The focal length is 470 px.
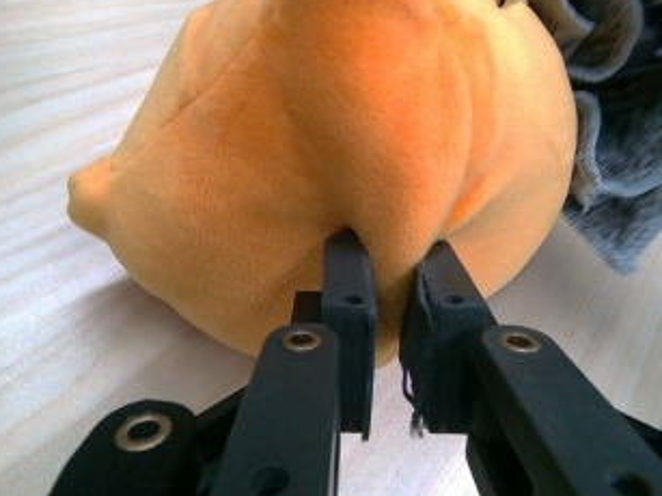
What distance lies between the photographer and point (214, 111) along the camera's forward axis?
9.2 cm

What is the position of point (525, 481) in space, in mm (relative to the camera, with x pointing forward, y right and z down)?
(62, 26, 31)

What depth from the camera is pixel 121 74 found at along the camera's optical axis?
0.210 m

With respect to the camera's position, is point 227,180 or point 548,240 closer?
point 227,180

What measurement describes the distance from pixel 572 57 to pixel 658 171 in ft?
0.160

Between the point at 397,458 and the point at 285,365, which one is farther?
the point at 397,458

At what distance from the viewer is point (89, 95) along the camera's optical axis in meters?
0.197

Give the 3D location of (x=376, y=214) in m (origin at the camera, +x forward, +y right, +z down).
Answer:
(0.090, 0.009, -0.006)

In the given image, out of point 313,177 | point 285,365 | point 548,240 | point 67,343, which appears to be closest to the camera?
point 285,365

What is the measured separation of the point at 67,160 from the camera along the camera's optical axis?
177mm

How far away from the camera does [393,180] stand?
0.086 metres

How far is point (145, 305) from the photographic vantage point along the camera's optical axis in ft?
0.517

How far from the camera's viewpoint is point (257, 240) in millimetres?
99

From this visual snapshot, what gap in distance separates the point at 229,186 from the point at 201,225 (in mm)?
10

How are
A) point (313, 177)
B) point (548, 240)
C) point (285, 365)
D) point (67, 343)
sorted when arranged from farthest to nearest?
point (548, 240), point (67, 343), point (313, 177), point (285, 365)

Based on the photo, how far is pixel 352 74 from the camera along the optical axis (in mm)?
82

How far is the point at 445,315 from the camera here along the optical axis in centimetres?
7.6

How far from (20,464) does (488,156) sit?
0.455 ft

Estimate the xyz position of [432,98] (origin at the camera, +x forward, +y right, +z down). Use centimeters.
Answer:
(8.4, 1.8, -2.7)

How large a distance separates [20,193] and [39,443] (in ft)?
0.278

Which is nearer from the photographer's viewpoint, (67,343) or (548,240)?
(67,343)

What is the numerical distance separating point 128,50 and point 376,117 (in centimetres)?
18.5

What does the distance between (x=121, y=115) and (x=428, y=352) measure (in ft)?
0.573
